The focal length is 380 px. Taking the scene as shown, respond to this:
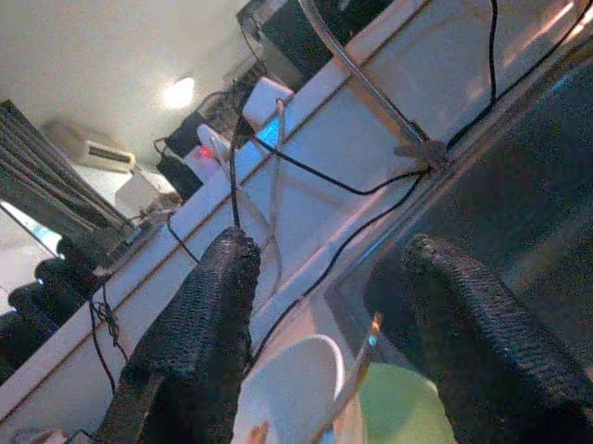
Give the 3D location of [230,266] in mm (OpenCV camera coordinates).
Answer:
(-15, 10, 83)

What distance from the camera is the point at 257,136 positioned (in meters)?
0.55

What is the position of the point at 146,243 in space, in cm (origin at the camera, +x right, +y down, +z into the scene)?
(-22.5, 3.1, 56.1)

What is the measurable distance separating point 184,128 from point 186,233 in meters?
0.18

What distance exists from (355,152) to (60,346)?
541 mm

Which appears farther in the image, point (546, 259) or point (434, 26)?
point (434, 26)

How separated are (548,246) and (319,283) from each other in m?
0.32

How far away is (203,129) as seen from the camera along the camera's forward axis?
22.76 inches

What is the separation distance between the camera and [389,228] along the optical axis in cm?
53.8

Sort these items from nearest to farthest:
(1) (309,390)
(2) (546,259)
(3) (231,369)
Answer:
(3) (231,369)
(1) (309,390)
(2) (546,259)

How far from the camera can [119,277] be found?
0.57 meters

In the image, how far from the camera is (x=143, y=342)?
0.215ft

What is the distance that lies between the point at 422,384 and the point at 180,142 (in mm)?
537

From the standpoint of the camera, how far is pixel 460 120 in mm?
593

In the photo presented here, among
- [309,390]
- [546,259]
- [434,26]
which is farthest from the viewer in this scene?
[434,26]

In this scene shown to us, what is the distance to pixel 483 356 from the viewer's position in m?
0.07

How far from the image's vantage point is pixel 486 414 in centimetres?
6.5

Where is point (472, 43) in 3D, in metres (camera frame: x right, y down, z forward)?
(0.273, -0.282, 0.582)

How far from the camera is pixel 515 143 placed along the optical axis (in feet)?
1.65

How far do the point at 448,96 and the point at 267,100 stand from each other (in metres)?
0.29

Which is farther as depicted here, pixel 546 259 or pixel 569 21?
pixel 569 21

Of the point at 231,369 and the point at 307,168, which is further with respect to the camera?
the point at 307,168

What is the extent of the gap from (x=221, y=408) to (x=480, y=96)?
0.65 m
